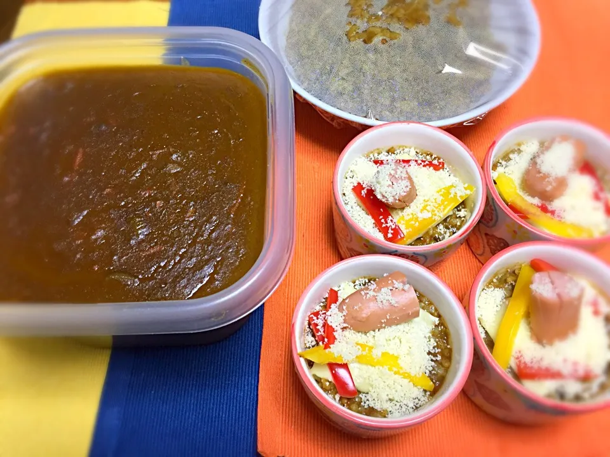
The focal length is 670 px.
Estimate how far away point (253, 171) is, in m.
0.35
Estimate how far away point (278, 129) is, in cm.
35.1
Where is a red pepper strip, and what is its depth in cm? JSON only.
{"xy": [334, 367], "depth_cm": 32.6}
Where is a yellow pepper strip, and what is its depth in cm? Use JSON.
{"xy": [370, 361], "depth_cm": 32.5}
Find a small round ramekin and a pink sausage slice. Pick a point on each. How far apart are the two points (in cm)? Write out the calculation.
Small round ramekin: at (421, 285), depth ≈ 34.5 cm
Pink sausage slice: at (380, 304), depth ≈ 33.1 cm
Difference in the image plane ≈ 2.4 cm
Depth difference = 34.5 - 33.1 = 1.4 cm
Straight-line distance = √(difference in the image plane² + depth difference²) = √(2.4² + 1.4²) = 2.8 cm
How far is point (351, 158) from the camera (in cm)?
38.2
